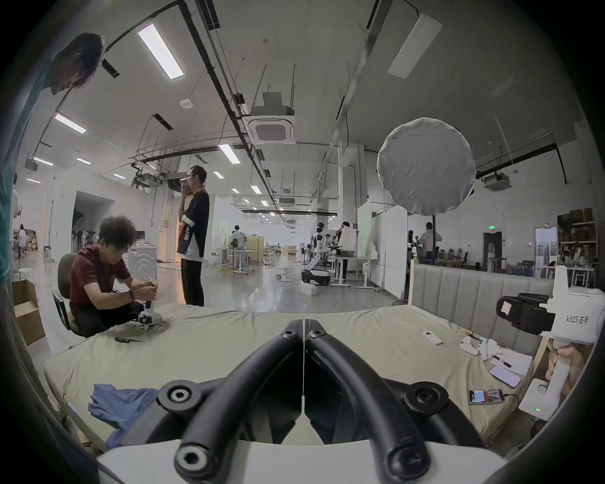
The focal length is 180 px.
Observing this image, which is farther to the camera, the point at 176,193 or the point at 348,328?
the point at 176,193

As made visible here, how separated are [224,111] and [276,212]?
4592 millimetres

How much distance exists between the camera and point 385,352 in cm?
65.9

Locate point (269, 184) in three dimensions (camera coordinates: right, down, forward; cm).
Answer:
(-159.1, -275.3, 813.5)

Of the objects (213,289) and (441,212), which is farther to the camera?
(213,289)

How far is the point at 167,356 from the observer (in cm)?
49.7

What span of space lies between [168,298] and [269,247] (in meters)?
5.275

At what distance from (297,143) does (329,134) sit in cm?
140.2

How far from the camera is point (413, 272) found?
4.184 ft

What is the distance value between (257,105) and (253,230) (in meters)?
4.961

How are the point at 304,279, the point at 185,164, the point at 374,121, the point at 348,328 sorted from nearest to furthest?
the point at 348,328 → the point at 304,279 → the point at 374,121 → the point at 185,164

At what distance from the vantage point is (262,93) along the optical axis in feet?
12.695

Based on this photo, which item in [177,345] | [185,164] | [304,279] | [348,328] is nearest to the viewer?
[177,345]

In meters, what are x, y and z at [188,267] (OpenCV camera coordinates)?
(-1.089, 0.239, 1.476)

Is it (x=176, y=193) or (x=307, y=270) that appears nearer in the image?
(x=307, y=270)

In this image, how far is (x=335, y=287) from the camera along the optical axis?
13.490 feet

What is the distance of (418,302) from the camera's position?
3.816 ft

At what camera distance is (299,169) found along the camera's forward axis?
821.3 cm

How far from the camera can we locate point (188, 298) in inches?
57.46

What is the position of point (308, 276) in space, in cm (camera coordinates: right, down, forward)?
(13.2, 81.0, 426.4)

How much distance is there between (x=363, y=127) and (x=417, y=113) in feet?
6.545

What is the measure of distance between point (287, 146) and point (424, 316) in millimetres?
7527

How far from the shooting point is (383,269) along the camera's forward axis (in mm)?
3707
